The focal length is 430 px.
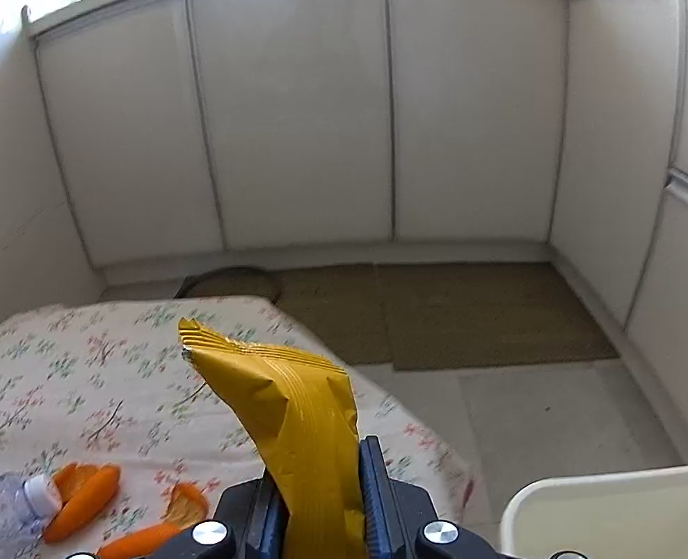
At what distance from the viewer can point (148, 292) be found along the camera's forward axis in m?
1.052

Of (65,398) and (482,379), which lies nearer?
(65,398)

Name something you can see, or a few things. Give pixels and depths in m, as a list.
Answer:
- crumpled mustard-yellow foil snack wrapper (307, 479): 0.087 m

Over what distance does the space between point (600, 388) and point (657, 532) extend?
1.528 ft

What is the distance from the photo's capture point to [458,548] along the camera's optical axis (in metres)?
0.065

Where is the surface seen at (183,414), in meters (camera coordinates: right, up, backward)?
(-0.137, -0.112, -0.333)

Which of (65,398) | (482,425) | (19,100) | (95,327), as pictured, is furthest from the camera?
(19,100)

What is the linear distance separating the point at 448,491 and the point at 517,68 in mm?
867

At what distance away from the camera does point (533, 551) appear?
10.46 inches

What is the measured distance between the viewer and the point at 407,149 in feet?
2.969

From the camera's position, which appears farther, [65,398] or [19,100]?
[19,100]

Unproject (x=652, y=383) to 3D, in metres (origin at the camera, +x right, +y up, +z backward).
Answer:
(0.561, -0.161, -0.610)

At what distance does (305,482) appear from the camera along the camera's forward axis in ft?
0.283

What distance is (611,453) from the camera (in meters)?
0.551

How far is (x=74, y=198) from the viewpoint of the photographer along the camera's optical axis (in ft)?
3.036

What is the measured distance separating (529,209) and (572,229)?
0.415 feet

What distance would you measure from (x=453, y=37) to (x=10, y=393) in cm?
95.8

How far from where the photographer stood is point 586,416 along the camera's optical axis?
2.047 feet
